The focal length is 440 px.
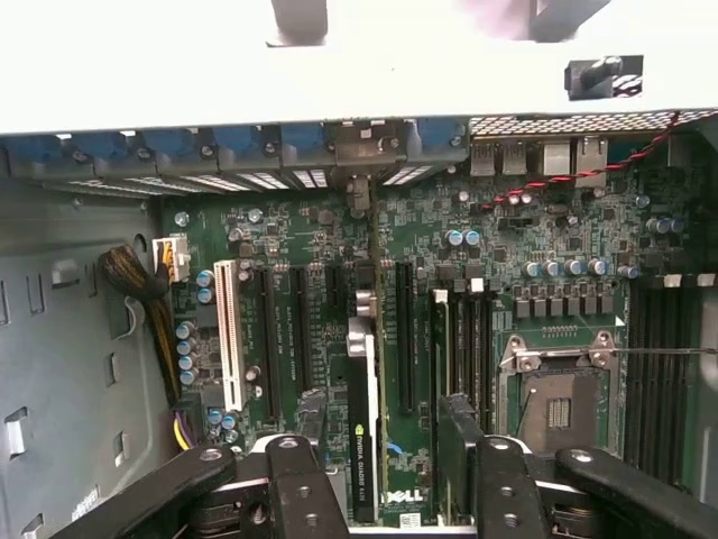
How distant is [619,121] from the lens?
19.8cm

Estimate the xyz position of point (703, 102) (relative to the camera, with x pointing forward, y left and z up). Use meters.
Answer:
(0.107, -0.085, 0.042)

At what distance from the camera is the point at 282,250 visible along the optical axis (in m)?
0.256

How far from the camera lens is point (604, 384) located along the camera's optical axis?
0.275 meters

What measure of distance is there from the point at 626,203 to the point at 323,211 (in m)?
0.181

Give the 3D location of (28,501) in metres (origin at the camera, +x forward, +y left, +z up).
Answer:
(0.145, 0.109, -0.075)

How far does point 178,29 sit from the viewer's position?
25.9cm

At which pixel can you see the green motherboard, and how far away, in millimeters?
[494,281], 246 millimeters

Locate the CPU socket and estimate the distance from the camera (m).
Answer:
[557, 394], 0.272 m

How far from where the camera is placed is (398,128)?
5.69 inches

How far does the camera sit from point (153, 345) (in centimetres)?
24.7

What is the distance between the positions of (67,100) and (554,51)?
0.376 ft

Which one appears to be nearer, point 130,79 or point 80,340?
point 130,79

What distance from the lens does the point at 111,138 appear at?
0.130 metres

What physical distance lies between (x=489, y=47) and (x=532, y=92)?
1.5 centimetres

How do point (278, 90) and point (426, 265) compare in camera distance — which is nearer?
point (278, 90)

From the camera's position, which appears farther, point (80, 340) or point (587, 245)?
point (587, 245)

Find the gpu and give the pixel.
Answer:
[361, 416]

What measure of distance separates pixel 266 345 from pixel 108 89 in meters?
0.178

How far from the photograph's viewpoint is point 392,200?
0.839ft
